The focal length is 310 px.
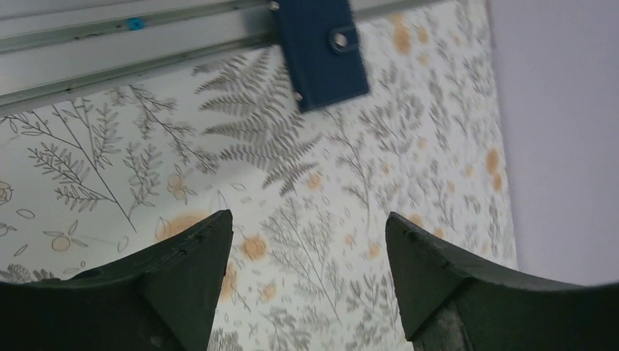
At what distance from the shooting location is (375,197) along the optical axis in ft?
1.132

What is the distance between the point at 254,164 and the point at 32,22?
0.162 meters

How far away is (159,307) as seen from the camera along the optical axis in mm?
78

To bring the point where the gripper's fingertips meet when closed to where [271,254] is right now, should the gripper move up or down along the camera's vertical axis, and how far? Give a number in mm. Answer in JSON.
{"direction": "down", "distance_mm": 48}

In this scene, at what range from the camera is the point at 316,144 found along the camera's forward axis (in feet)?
0.971

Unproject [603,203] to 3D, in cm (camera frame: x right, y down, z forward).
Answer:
(40.2, 3.4, 42.7)

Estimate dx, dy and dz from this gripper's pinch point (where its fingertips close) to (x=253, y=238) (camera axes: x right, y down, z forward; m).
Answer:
(-0.047, 0.032, 0.118)

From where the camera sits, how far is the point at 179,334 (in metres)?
0.091

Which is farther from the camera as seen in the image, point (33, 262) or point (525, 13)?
point (525, 13)

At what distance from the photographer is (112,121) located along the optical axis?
0.671 feet

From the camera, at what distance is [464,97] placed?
425 mm

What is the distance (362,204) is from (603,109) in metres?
0.332

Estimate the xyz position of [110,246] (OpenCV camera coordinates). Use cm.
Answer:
(-13.5, 4.5, 21.0)

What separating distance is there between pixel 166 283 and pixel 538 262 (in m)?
0.640

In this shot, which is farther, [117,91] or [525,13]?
[525,13]

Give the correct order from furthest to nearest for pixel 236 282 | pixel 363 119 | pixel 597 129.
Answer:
pixel 597 129, pixel 363 119, pixel 236 282

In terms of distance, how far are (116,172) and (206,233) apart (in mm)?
136

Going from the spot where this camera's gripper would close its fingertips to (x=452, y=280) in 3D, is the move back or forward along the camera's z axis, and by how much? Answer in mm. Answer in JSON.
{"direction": "back", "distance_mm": 72}

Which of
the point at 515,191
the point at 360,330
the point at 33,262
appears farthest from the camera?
the point at 515,191

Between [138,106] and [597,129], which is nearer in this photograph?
[138,106]

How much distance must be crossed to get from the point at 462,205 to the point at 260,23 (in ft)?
1.168

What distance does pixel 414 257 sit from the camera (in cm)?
10.5

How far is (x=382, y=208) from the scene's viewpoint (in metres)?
0.353

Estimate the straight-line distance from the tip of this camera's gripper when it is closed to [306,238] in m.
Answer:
0.153

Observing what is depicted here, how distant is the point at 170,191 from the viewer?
228 mm

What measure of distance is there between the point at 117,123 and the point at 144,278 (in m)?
0.173

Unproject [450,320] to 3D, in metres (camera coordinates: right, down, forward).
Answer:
(0.035, 0.036, 0.078)
